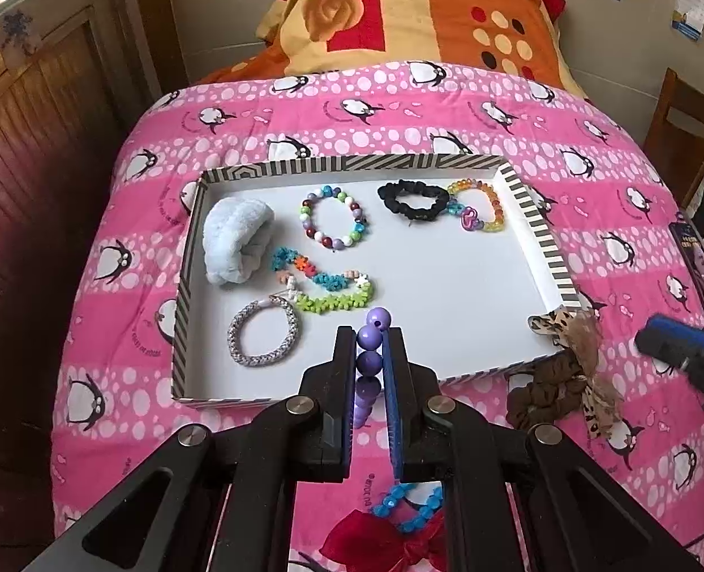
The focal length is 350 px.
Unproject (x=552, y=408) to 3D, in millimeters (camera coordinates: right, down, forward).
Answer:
(160, 102, 236)

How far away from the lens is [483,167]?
1.158ft

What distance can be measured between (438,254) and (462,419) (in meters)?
0.26

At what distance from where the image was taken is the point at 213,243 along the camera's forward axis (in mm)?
262

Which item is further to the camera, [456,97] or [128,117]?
[128,117]

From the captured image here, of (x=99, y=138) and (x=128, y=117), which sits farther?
(x=128, y=117)

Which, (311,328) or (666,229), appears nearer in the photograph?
(311,328)

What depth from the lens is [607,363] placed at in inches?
10.41

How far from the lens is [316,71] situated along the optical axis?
1.483 ft

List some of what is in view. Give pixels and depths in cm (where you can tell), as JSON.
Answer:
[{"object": "multicolour bead bracelet", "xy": [334, 220]}, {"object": "red bow", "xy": [387, 553], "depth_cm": 17.3}, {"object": "phone", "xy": [702, 265]}, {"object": "leopard-print bow", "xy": [579, 339]}, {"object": "pale blue fluffy scrunchie", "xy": [235, 240], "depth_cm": 25.8}, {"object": "purple bead bracelet", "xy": [369, 360]}]

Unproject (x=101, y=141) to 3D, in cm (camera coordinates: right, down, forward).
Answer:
(-43.3, -23.4, 44.5)

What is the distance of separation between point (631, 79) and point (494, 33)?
605mm

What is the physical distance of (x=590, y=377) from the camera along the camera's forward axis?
0.23m

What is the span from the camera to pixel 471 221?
326 millimetres

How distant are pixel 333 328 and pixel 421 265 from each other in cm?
9.9

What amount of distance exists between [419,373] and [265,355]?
18.4 cm

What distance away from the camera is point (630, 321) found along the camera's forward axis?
288mm

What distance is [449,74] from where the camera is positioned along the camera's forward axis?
40.3cm
